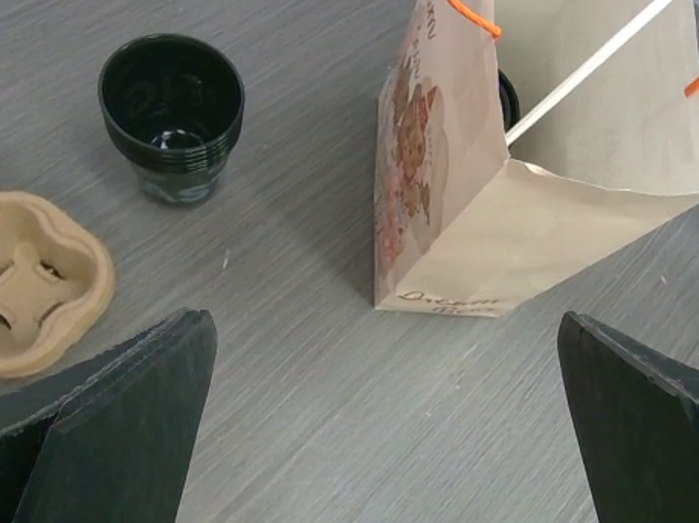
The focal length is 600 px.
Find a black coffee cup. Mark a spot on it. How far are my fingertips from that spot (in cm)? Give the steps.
Where the fingertips would meet: at (384, 322), depth ≈ 14.9 cm
Black coffee cup: at (171, 93), depth ≈ 43.5 cm
Ahead = object depth − fingertip depth = 43.5 − 14.9 = 28.6 cm
Right of the fingertips ≈ -16.2 cm
Down from the fingertips ≈ -13.1 cm
Straight-line distance = √(ahead² + right² + down²) = √(28.6² + (-16.2)² + (-13.1)²) = 35.4 cm
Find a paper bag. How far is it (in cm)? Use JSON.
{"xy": [483, 226], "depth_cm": 32.8}
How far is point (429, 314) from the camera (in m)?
0.51
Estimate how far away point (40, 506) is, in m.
0.08
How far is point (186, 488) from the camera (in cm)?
41.8
